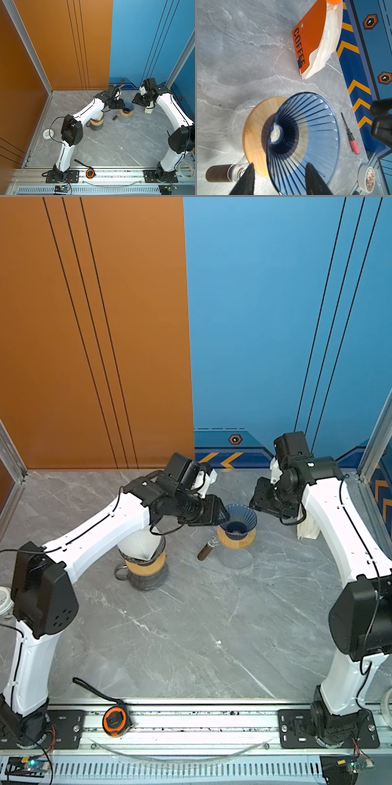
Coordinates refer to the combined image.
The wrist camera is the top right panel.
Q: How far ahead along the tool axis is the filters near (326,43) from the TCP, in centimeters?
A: 23.6 centimeters
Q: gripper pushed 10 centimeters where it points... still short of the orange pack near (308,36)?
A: yep
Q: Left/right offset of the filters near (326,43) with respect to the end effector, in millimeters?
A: 108 millimeters to the right
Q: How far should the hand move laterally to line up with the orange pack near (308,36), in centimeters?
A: 7.5 centimeters to the right
